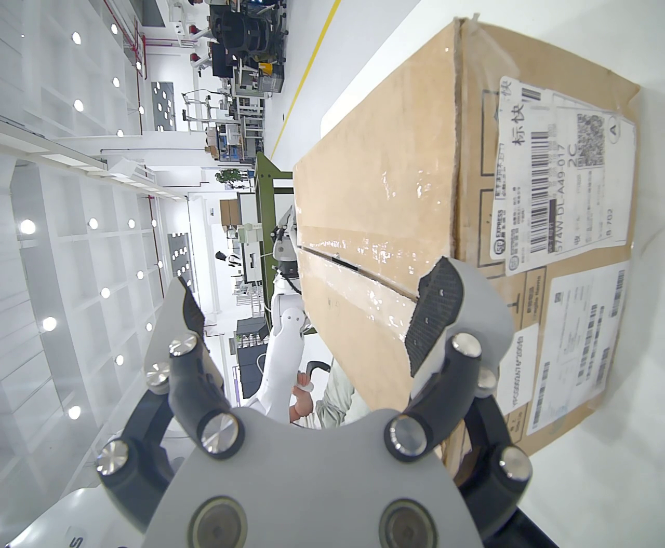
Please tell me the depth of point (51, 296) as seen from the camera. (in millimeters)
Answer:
Point (51, 296) appears at a camera distance of 3891 millimeters.
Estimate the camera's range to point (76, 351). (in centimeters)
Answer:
In this image, the depth of point (76, 351) is roughly 408.7 centimeters.
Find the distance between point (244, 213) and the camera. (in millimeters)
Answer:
Point (244, 213) is at a depth of 1775 millimeters.
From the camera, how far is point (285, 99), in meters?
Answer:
Point (285, 99) is at a depth of 3.681 meters.
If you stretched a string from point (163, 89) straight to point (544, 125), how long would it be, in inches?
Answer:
Measured point to point, point (163, 89) and point (544, 125) are 300.0 inches apart.
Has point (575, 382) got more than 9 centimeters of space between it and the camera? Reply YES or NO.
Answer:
YES
